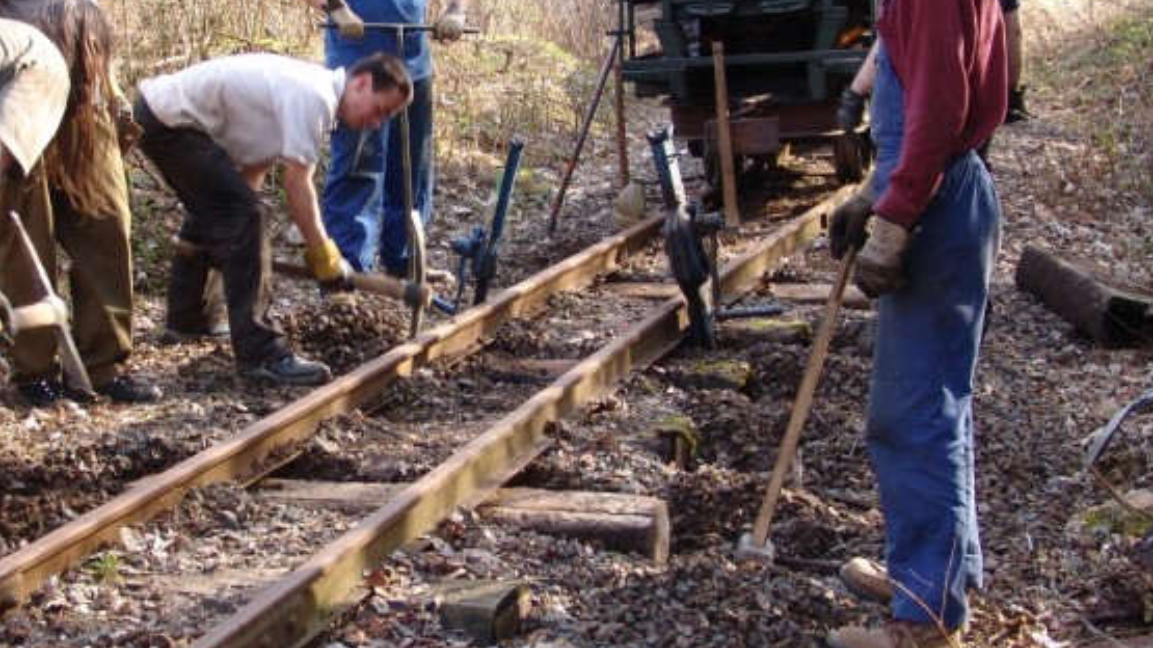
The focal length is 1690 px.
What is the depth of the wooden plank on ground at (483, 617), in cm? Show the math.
Endpoints: (437, 612), (529, 612)
True size ≈ 25.7 cm
Size in the image = 529 - 437 = 92 px
Distance = focal length × true size / size in the image = 1690 × 25.7 / 92 = 472.1 cm
